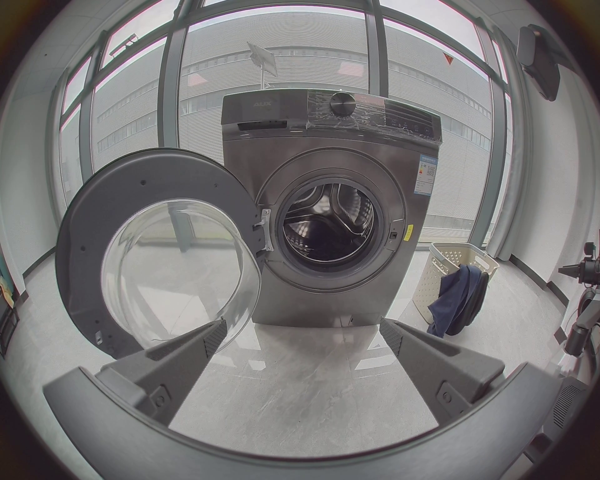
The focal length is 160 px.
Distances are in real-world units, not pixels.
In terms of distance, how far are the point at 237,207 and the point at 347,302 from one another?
0.50 meters

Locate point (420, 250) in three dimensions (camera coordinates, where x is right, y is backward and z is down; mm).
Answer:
(1120, -1297, 100)

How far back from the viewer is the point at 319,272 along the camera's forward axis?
0.52 meters

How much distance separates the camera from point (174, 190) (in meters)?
0.21

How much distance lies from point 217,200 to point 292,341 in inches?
23.91

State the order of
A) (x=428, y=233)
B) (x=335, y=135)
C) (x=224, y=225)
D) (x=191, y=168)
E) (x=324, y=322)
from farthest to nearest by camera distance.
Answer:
(x=428, y=233), (x=324, y=322), (x=335, y=135), (x=224, y=225), (x=191, y=168)

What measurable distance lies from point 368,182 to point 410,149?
0.479ft

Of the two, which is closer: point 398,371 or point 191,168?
point 191,168

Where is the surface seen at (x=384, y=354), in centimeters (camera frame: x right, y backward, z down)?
(34.6, -53.1, 47.2)

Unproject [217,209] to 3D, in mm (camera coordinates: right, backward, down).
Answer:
(-161, -292, -59)

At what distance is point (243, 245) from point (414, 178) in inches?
18.03

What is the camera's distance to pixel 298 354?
1.830 ft

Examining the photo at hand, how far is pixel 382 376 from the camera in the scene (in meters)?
0.45

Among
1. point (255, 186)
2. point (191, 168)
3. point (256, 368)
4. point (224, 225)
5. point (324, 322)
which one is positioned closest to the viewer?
point (191, 168)

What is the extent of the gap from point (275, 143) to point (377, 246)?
1.333 feet

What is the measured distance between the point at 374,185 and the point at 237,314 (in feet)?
1.51

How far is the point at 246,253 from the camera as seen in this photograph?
307 millimetres

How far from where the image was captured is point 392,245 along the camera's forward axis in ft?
1.53

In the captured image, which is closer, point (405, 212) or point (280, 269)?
point (405, 212)

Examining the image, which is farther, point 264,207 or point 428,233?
point 428,233

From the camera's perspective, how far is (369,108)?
0.981 ft

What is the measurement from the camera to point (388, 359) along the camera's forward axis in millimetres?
510

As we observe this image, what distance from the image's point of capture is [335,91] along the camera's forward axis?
28.6 cm
